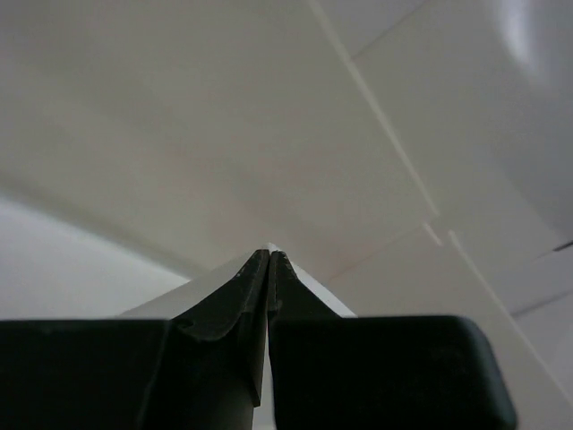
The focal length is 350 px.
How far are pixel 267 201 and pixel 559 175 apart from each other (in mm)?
833

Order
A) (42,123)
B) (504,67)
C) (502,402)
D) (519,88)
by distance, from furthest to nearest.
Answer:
(519,88)
(504,67)
(42,123)
(502,402)

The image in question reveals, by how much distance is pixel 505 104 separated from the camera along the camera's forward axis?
2.330 feet

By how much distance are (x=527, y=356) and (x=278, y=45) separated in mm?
764

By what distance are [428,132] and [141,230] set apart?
61.1 cm

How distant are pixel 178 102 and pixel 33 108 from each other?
0.628ft

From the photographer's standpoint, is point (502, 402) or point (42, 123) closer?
point (502, 402)

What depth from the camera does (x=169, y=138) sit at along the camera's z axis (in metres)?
0.550

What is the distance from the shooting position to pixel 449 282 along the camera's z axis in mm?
848

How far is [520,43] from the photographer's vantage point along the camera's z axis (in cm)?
62.1

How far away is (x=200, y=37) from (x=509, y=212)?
38.93 inches

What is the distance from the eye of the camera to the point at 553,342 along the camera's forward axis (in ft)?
6.021

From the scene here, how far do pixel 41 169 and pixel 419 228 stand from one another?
85.3 centimetres

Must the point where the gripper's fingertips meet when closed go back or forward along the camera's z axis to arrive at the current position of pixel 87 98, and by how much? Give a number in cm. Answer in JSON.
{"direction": "forward", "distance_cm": 32.6}

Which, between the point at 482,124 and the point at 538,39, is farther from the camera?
the point at 482,124

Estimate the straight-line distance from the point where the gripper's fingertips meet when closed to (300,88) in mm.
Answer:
451

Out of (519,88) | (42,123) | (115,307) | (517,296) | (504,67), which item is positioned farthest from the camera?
(517,296)

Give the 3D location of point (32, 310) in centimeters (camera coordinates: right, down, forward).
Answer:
(-34.5, 12.6, 48.1)

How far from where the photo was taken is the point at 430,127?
27.66 inches

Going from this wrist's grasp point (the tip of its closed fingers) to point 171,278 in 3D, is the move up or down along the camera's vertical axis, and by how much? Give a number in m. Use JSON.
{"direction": "down", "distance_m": 0.109}

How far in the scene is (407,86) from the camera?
0.622 metres

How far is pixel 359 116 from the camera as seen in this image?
60.8 centimetres

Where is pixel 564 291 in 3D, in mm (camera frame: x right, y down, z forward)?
(1510, 379, 1831)

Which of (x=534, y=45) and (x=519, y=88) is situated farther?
(x=519, y=88)

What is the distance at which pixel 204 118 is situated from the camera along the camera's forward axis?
538mm

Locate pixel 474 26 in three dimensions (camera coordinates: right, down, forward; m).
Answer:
(0.324, -0.323, 0.576)

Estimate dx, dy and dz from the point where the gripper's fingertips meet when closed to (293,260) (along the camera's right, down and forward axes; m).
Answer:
(0.039, 0.086, 0.747)
